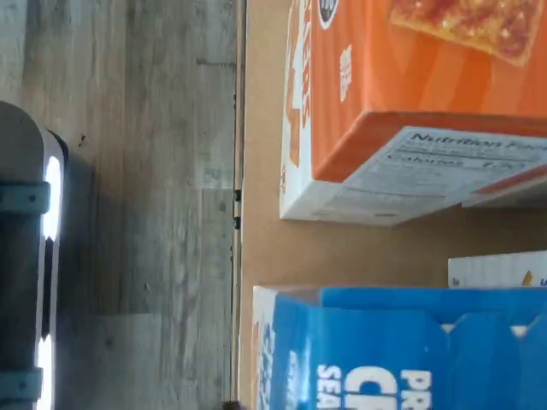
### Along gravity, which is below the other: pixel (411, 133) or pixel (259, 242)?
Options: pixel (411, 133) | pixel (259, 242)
pixel (259, 242)

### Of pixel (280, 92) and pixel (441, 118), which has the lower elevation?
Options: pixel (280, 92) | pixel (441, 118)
pixel (280, 92)

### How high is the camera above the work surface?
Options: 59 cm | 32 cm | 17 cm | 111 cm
32 cm

